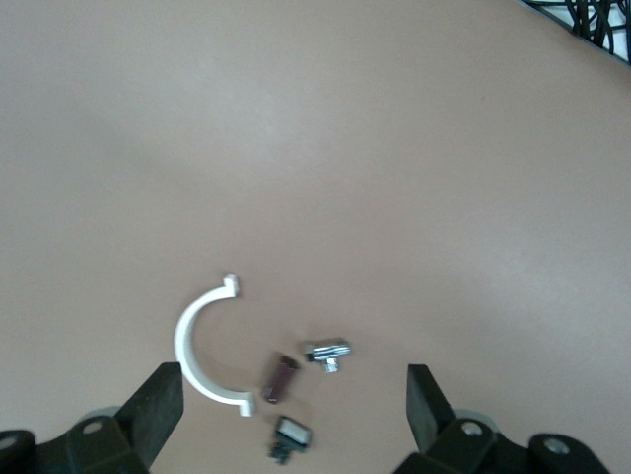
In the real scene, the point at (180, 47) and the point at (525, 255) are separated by 54 centimetres, point to point.
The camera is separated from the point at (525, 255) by 50 centimetres.
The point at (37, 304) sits 57 centimetres from the camera.
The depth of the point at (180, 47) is 51 centimetres.
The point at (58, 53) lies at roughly 53 centimetres from the camera.
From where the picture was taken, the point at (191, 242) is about 54 centimetres away.
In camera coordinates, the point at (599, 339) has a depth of 51 centimetres.
